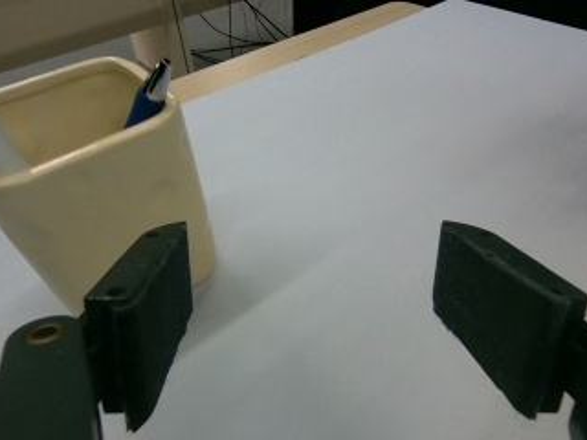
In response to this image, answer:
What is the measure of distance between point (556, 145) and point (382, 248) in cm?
18.4

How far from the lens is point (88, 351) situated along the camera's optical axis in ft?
0.216

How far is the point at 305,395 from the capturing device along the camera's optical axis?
0.189 metres

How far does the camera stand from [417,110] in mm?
362

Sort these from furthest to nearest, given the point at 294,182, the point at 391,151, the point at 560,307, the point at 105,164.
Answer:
1. the point at 391,151
2. the point at 294,182
3. the point at 105,164
4. the point at 560,307

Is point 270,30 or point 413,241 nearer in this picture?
point 413,241

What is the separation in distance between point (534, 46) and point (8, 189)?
0.514m

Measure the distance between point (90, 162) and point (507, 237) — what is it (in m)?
0.238

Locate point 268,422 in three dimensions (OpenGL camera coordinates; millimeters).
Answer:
(-11, -93, -181)

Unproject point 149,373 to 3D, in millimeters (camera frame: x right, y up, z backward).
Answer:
(-27, -28, -72)

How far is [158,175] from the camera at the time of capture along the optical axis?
0.165 metres

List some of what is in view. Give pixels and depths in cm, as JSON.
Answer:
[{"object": "blue pen", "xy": [149, 90], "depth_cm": 15.4}]

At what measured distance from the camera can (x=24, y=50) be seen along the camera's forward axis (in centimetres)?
128.0

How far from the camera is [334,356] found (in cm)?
20.2

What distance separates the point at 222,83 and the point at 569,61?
36.9 centimetres

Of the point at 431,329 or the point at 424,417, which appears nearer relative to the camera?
the point at 424,417

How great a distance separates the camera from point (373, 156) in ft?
1.039

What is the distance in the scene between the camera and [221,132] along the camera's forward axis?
0.347 m
